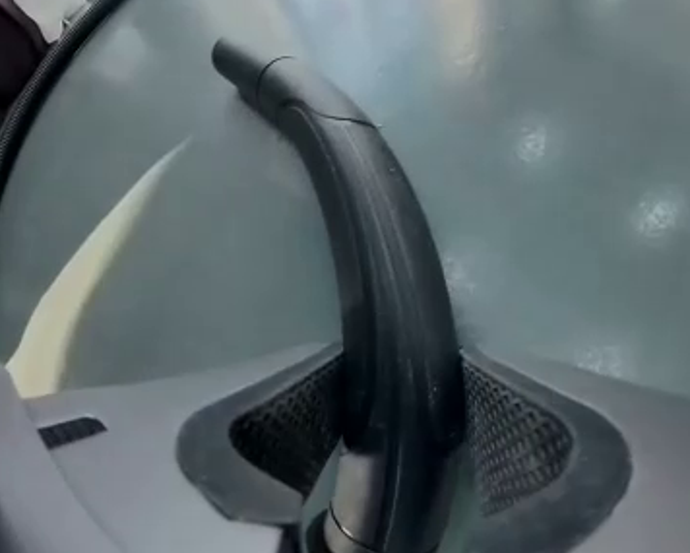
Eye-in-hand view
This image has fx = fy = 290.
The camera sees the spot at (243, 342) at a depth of 6.3 inches.
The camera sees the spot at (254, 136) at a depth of 6.9 inches.
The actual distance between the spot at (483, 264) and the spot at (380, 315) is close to 2.3 inches.
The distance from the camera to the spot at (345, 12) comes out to 6.9 inches.
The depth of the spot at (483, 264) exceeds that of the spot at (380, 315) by 0.9 inches.
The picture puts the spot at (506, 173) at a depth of 5.0 inches.
